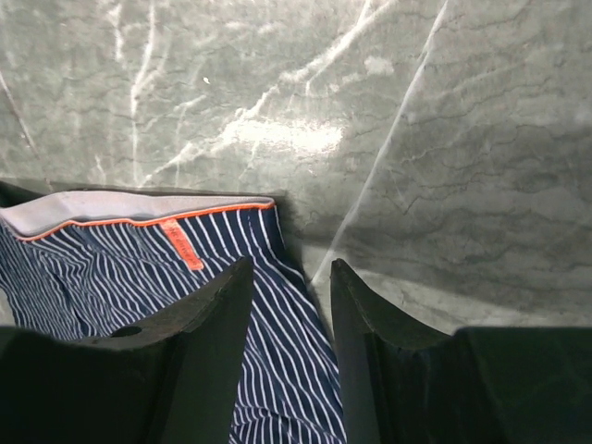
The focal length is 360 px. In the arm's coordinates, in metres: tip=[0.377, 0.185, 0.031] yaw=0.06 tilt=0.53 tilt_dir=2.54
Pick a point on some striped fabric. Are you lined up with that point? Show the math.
Striped fabric: pixel (79, 279)
Spot straight below the gripper: (304, 247)
Gap right in the picture ≈ -0.174 m
Gap up in the picture ≈ -0.077 m
Picture right, in the arm's axes = (cos(yaw), sin(yaw)) = (cos(0.06), sin(0.06)) = (0.998, 0.060)
Picture up, in the arm's axes = (-sin(yaw), cos(yaw)) = (-0.060, 0.998)
Move = gap right × picture right + gap up × picture up = -0.174 × (0.998, 0.060) + (-0.077) × (-0.060, 0.998) = (-0.169, -0.087) m
New position = tip + move = (0.377, 0.185) + (-0.169, -0.087) = (0.208, 0.098) m
Length of the move = √((-0.169)² + (-0.087)²) = 0.190 m
Lined up (within 0.02 m)? 0.190 ≥ 0.02, so no
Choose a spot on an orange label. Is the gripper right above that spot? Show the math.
Orange label: pixel (178, 236)
Spot straight below the gripper: (304, 247)
Gap right in the picture ≈ -0.062 m
Gap up in the picture ≈ -0.005 m (measured in the arm's xy plane; from this camera angle, the point appears above the landing spot)
Picture right, in the arm's axes = (cos(yaw), sin(yaw)) = (cos(0.06), sin(0.06)) = (0.998, 0.060)
Picture up, in the arm's axes = (-sin(yaw), cos(yaw)) = (-0.060, 0.998)
Move = gap right × picture right + gap up × picture up = -0.062 × (0.998, 0.060) + (-0.005) × (-0.060, 0.998) = (-0.062, -0.009) m
New position = tip + move = (0.377, 0.185) + (-0.062, -0.009) = (0.315, 0.176) m
Length of the move = √((-0.062)² + (-0.009)²) = 0.063 m
Lined up (within 0.02 m)? 0.063 ≥ 0.02, so no
